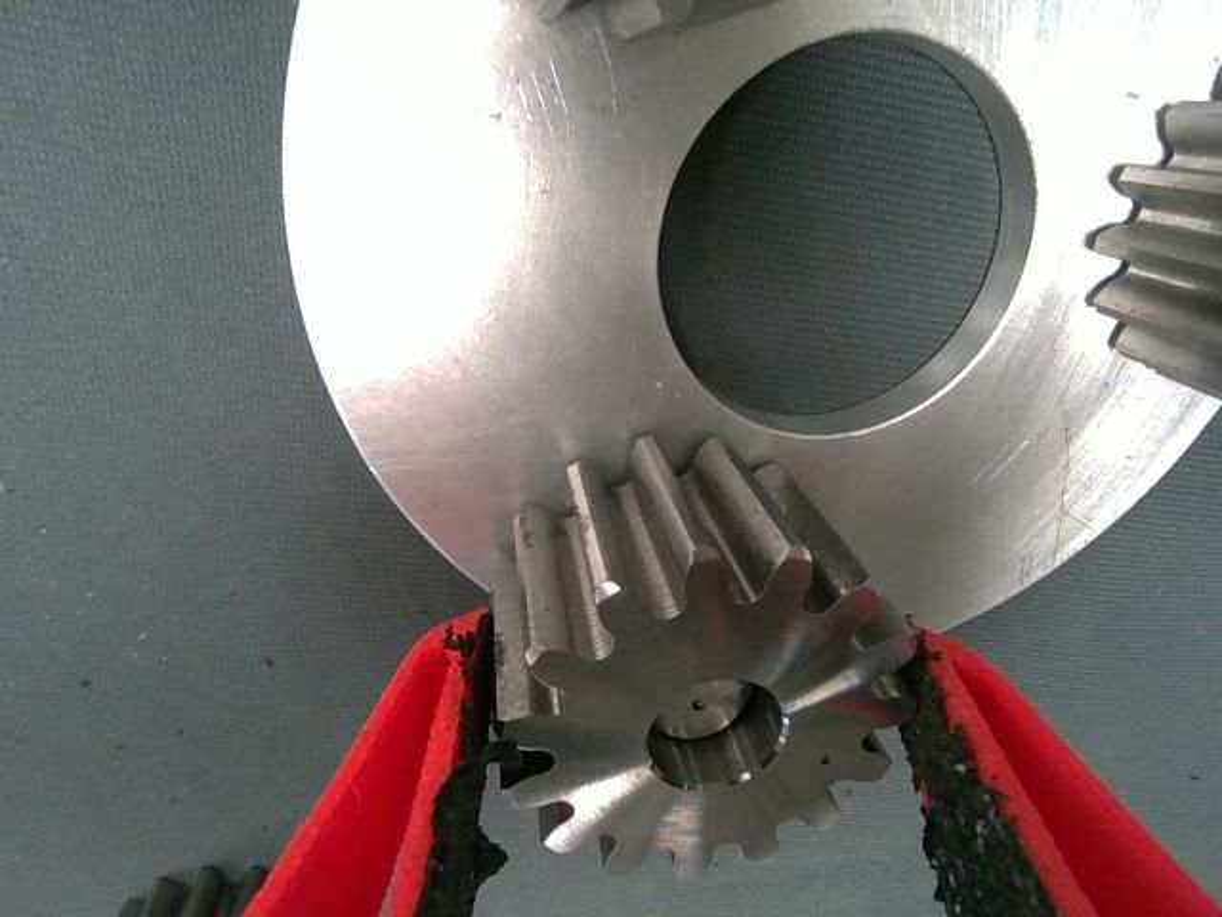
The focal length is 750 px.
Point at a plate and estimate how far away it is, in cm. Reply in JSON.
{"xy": [480, 287], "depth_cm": 8.6}
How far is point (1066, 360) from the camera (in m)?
0.103
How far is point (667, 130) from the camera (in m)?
0.081
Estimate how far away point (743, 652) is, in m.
0.079
